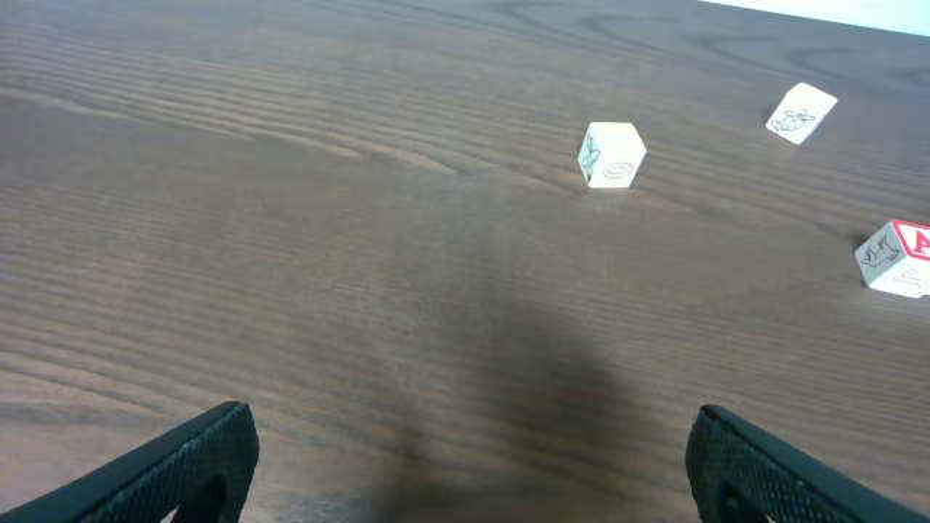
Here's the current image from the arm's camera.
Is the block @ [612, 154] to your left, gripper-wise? no
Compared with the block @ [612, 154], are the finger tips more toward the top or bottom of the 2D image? bottom
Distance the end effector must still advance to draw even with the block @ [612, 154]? 22.2 centimetres
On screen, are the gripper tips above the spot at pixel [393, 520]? yes
